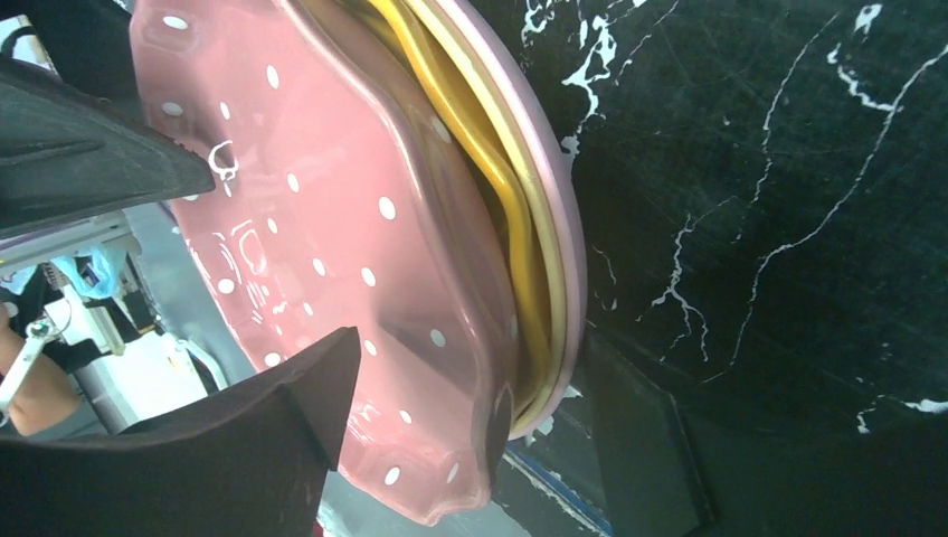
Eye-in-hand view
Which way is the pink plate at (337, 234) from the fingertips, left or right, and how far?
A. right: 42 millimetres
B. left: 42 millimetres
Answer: B. left: 42 millimetres
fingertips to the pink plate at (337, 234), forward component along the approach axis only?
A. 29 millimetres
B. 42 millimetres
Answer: A. 29 millimetres
